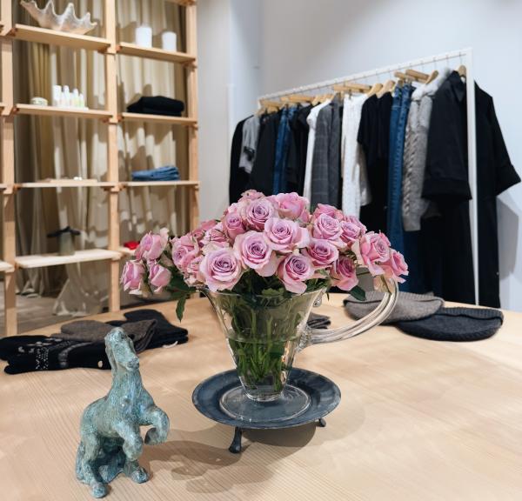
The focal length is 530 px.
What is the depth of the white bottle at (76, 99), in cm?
314.8
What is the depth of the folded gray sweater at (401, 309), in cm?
141.6
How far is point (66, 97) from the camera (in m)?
3.104
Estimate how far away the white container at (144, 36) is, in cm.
343.4
